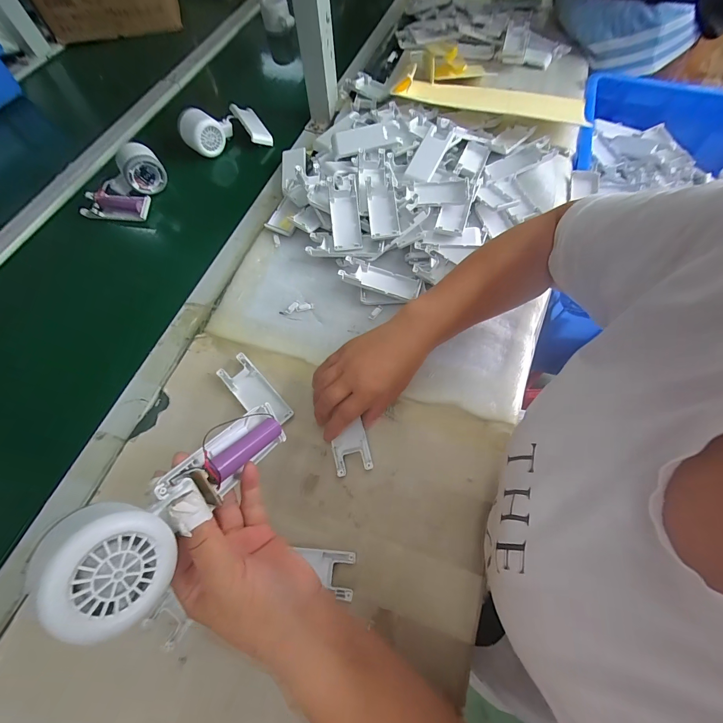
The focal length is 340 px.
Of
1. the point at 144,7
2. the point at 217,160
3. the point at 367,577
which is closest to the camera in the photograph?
the point at 367,577

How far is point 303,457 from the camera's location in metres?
0.37

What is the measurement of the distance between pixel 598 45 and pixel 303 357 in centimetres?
79.6

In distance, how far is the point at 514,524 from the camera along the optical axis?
0.747 ft

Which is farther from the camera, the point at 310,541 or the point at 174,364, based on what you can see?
the point at 174,364

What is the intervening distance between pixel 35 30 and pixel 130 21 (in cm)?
18.3

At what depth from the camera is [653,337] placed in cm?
20.9

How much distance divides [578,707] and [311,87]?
790mm

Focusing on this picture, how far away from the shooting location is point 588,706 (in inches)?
6.55

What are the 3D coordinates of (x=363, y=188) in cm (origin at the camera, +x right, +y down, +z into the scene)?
(0.3, -24.1, 47.3)

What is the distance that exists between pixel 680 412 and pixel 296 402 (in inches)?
12.83

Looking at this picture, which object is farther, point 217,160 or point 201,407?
point 217,160

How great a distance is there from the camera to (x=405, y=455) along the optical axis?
0.37m

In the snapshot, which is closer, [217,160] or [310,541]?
[310,541]

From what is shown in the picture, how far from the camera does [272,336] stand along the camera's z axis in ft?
1.42

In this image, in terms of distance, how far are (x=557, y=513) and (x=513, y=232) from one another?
0.28 meters

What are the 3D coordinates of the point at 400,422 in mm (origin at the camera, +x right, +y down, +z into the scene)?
(45, 69, 385)

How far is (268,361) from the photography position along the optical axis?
1.373 ft

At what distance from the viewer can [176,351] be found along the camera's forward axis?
0.43 m

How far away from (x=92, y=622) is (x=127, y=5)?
1.10 meters

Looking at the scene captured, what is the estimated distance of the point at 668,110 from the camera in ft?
2.06

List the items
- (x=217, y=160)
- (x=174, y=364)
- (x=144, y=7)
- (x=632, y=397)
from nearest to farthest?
(x=632, y=397) → (x=174, y=364) → (x=217, y=160) → (x=144, y=7)

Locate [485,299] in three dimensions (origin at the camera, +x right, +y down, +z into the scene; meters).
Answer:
(0.123, -0.061, 0.337)
